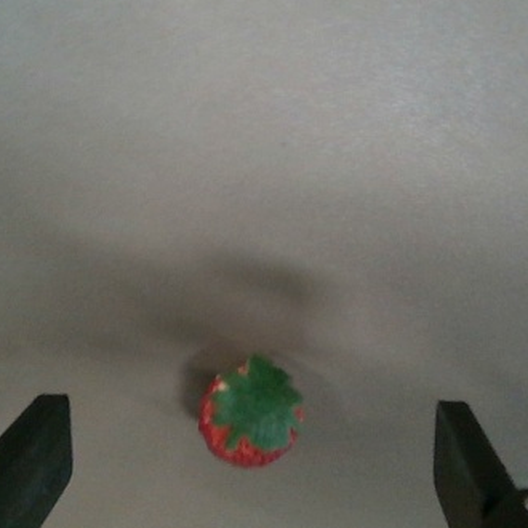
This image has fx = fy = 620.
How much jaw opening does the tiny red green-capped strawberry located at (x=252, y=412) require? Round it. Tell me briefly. I'd put it at 0.03 m.
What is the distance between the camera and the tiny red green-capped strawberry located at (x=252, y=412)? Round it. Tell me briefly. The tiny red green-capped strawberry located at (x=252, y=412) sits about 0.18 m away.
